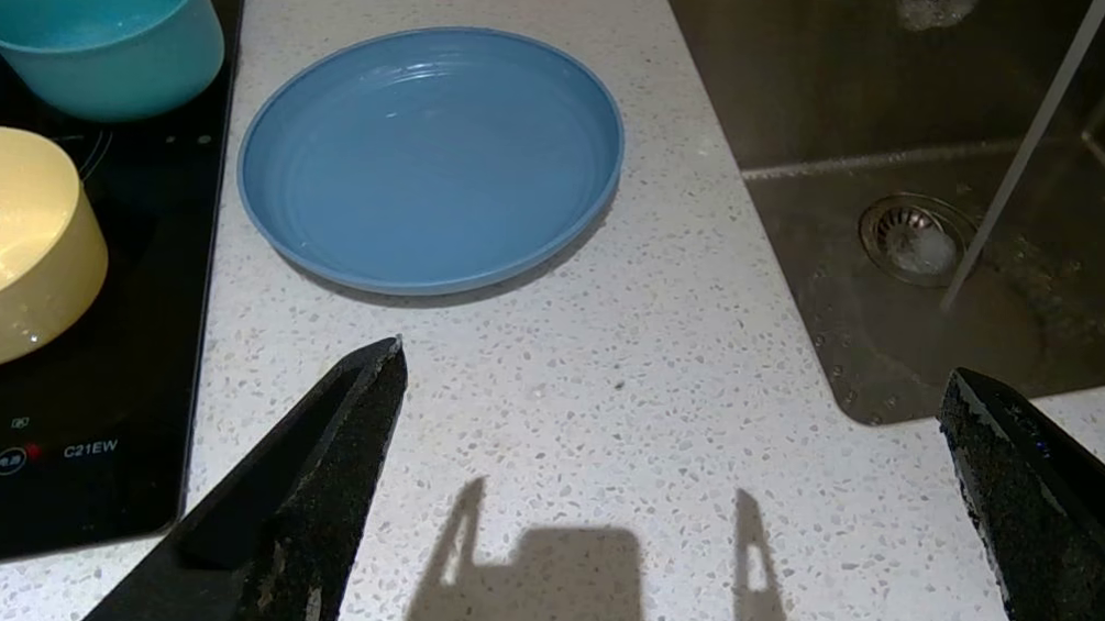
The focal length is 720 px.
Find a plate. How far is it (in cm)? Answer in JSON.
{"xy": [431, 162], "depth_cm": 40.1}
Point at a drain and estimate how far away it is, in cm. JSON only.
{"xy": [915, 230], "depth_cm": 71.0}
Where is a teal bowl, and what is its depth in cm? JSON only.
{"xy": [113, 54], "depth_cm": 36.9}
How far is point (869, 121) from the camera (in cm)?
70.3
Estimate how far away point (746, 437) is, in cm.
31.9
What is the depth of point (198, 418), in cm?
32.1
